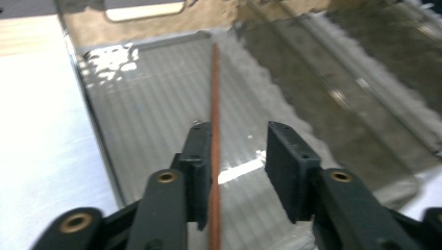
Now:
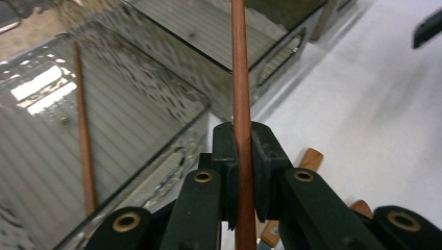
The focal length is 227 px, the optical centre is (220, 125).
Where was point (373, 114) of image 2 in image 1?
out of view
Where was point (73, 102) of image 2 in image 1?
[205, 105]
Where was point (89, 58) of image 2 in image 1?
[226, 64]
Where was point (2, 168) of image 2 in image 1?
[130, 149]
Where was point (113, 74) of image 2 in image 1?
[246, 89]
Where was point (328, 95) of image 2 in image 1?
out of view
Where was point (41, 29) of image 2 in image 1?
[191, 21]
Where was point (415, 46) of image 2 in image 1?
out of view
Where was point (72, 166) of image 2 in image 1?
hidden
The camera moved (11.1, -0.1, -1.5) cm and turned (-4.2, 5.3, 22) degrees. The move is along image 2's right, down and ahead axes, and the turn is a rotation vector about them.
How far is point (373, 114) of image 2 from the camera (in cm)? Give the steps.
In image 1: out of view, so can't triangulate
Depth by eye ≈ 25.5 cm
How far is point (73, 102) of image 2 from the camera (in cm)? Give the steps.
In image 1: (205, 105)
Lens distortion: small
With the camera's turn undone = (205, 105) rotated by (4.2, -5.3, -22) degrees = (174, 99)
Parallax in x = 174 - 73 = 101 px
Pixels from centre = 174 - 220 = -46 px
Depth = (focal length · move right - pixels from centre · move ahead) / parallax = (227 · 11.1 - (-46) · (-1.5)) / 101 = (2519.7 - 69) / 101 = 2450.7 / 101 = 24.3 cm
